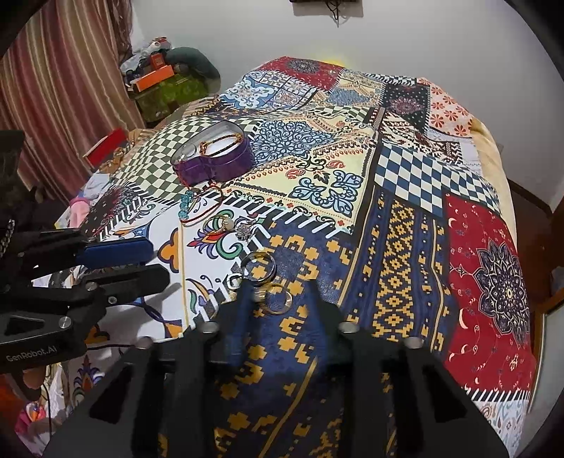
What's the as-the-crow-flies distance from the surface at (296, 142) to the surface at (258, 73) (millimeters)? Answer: Straight line: 418 millimeters.
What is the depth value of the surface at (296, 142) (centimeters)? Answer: Its depth is about 26.3 centimeters.
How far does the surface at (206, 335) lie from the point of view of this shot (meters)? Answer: Around 0.072 meters.
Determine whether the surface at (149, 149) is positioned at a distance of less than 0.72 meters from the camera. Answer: Yes.
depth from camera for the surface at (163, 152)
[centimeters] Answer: It's roughly 30.1 centimeters from the lens.
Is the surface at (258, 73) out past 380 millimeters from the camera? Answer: Yes.
